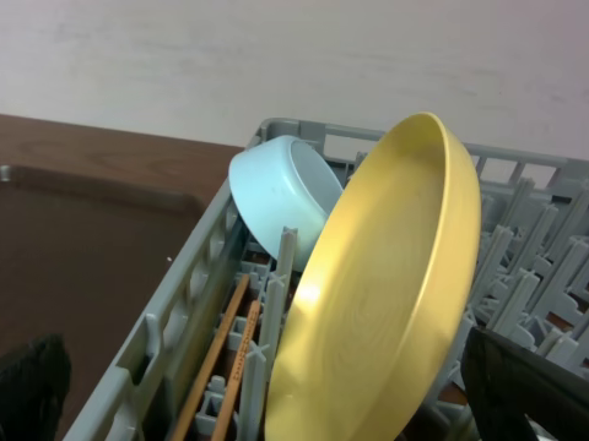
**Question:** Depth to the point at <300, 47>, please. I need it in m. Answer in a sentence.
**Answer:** Along the camera's viewing axis, the point at <300, 47> is 0.542m out.

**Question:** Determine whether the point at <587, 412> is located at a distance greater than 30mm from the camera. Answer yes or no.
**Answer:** Yes

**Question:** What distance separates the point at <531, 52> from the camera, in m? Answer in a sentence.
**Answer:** The z-distance from the camera to the point at <531, 52> is 0.532m.

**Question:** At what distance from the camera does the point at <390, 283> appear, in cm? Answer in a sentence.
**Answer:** Seen from the camera, the point at <390, 283> lies at a depth of 22.2cm.

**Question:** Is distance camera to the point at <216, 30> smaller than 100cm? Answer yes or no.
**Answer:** Yes

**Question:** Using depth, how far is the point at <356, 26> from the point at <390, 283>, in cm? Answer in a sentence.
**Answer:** Measured in 3D, the distance from the point at <356, 26> to the point at <390, 283> is 41.9cm.

